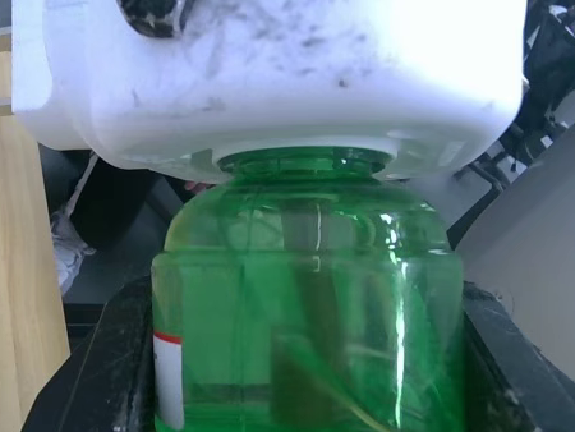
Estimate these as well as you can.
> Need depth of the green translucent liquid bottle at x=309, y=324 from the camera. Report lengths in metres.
Seen from the camera, the green translucent liquid bottle at x=309, y=324 lies at a depth of 0.061m.
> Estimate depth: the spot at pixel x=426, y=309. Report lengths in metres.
Looking through the camera, the spot at pixel x=426, y=309 is about 0.065m away.
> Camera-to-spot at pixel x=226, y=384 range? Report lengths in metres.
The camera depth at the spot at pixel x=226, y=384 is 0.062m.
